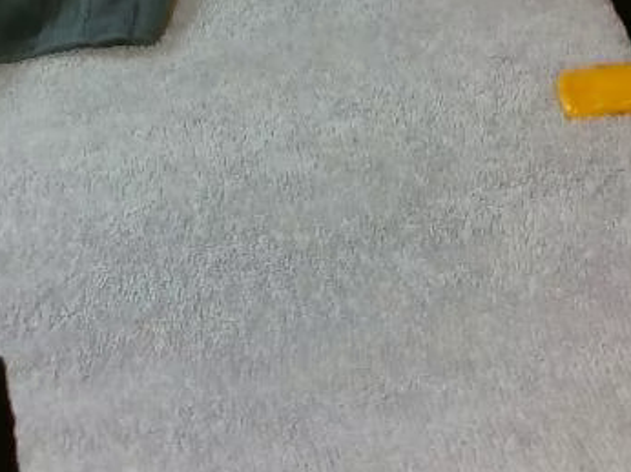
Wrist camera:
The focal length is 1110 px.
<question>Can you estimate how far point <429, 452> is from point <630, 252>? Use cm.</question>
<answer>11.2 centimeters</answer>
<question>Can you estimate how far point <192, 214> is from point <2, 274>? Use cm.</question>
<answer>7.9 centimeters</answer>
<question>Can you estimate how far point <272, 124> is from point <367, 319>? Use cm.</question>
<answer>11.7 centimeters</answer>
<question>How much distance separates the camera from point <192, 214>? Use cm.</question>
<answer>45.4 centimeters</answer>
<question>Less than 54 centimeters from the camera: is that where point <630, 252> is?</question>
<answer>yes</answer>
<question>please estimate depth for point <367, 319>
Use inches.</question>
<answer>16.0 inches</answer>
